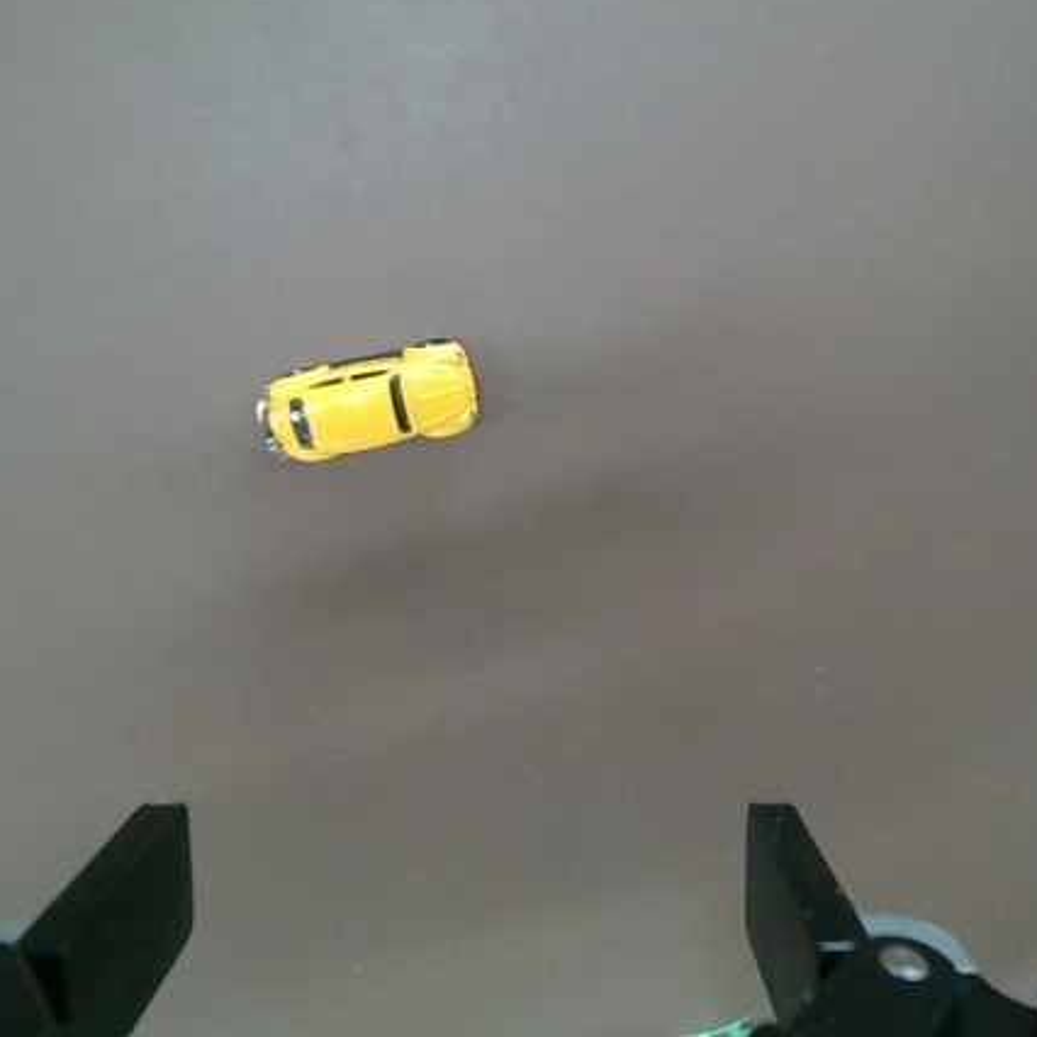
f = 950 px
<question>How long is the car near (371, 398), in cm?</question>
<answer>11.0</answer>
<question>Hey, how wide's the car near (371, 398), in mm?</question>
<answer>44</answer>
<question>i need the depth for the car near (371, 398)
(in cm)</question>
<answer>46.3</answer>
